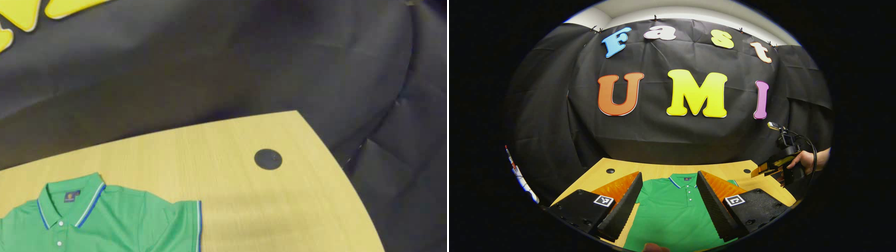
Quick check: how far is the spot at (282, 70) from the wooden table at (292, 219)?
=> Around 12.8 inches.
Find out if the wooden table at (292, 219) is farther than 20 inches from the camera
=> No.
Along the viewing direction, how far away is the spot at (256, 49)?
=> Around 15.5 inches.
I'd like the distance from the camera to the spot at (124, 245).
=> Around 9.7 inches.
